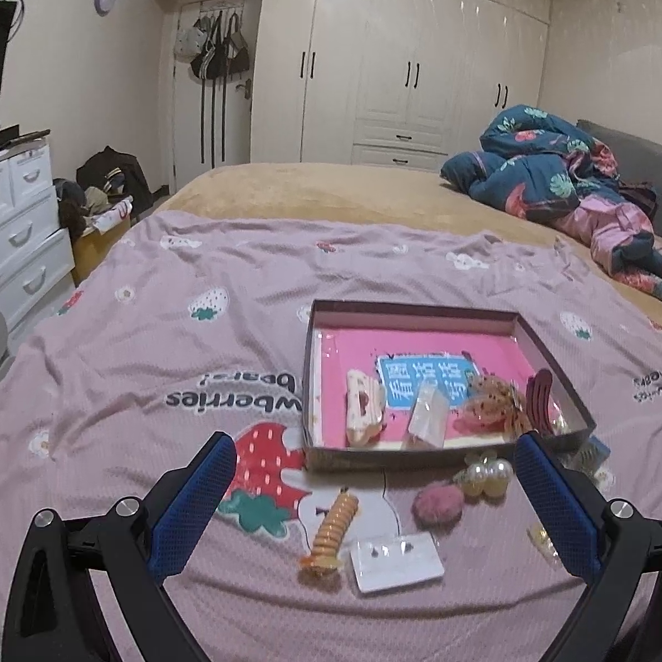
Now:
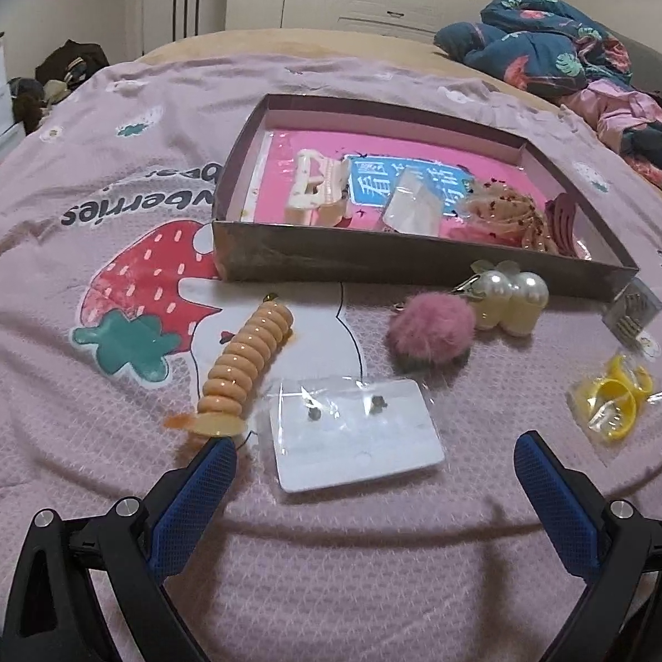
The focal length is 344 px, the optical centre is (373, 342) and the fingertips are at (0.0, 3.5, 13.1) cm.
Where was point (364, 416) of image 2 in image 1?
[401, 554]
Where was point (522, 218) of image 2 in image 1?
[504, 409]
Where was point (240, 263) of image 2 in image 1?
[322, 467]
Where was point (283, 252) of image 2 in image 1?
[349, 461]
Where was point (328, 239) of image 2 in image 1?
[377, 454]
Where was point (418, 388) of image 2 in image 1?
[430, 537]
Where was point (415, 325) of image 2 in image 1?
[427, 506]
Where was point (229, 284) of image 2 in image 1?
[313, 474]
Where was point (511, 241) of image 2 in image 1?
[496, 426]
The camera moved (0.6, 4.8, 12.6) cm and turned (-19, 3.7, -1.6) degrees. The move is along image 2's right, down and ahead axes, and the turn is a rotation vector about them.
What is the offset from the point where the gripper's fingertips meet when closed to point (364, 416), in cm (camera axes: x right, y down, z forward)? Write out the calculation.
Match in image 1: (401, 554)
Lens distortion: too large to triangulate
Depth by eye ≈ 13.5 cm
Right of the camera = (x - centre x) * depth / focal length = (364 - 373) * 13.5 / 344 = -0.4 cm
Down from the camera = (y - centre y) * depth / focal length = (416 - 342) * 13.5 / 344 = 2.9 cm
Offset = (right, down, depth) - fingertips = (-0.4, 2.9, 13.5) - (0.0, 3.5, 13.1) = (-0.4, -0.6, 0.4) cm
Between the fingers? maybe
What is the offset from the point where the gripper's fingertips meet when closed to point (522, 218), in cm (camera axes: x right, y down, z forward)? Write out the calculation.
Match in image 1: (504, 409)
Lens distortion: too large to triangulate
Depth by eye ≈ 21.7 cm
Right of the camera ≈ 10.7 cm
Down from the camera ≈ -8.8 cm
Offset = (right, down, depth) - fingertips = (10.7, -8.8, 21.7) - (0.0, 3.5, 13.1) = (10.7, -12.3, 8.6) cm
Between the fingers? no
